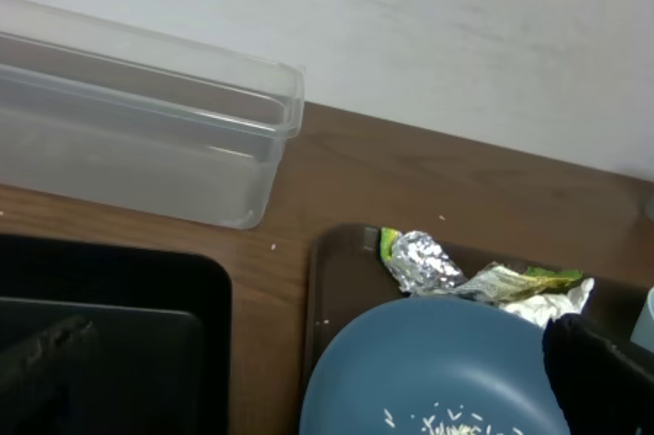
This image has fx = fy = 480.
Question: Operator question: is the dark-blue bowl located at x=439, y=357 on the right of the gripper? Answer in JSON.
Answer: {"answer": true}

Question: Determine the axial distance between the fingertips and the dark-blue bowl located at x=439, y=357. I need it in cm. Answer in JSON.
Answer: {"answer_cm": 14.4}

